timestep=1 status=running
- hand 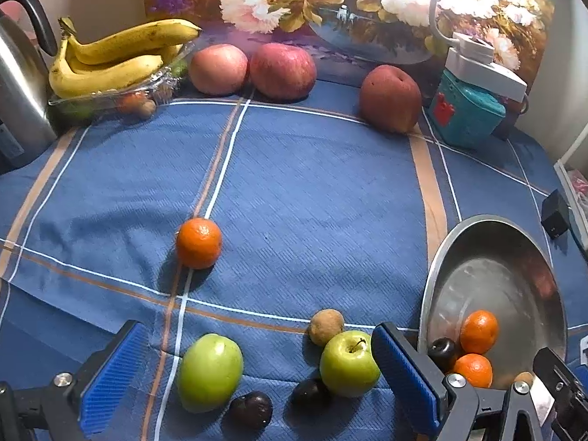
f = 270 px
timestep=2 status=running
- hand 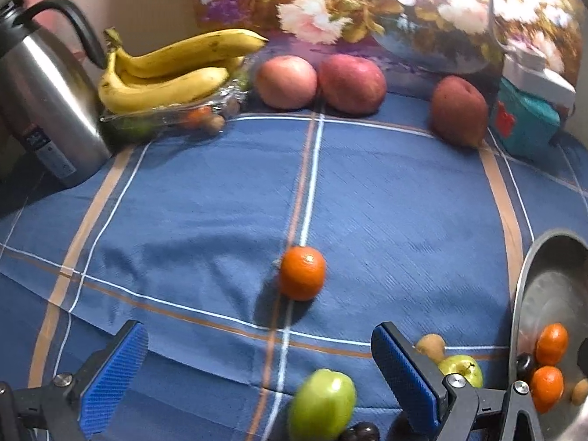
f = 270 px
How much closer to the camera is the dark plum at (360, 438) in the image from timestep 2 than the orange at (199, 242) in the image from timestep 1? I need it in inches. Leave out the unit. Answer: 2.2
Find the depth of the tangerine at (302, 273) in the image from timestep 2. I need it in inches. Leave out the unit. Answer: 6.5
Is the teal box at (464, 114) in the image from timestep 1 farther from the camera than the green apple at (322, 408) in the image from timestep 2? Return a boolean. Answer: True
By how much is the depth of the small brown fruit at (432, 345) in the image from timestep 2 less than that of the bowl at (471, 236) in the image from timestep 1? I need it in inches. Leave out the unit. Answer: 1.9
